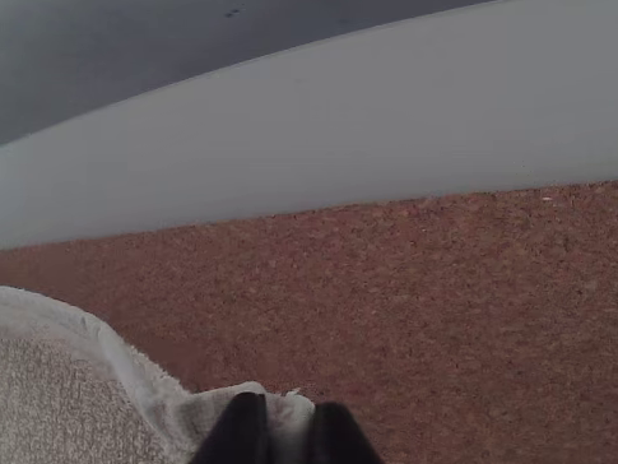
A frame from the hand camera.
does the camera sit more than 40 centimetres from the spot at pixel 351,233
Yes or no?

No.

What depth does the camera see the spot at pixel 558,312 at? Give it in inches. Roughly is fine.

Around 6 inches.

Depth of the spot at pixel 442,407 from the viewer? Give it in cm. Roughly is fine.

Around 16 centimetres.

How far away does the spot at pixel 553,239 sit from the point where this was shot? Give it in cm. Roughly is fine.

Around 15 centimetres.

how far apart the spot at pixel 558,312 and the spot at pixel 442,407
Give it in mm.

Around 35 millimetres.

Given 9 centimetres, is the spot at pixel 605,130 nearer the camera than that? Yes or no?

No.

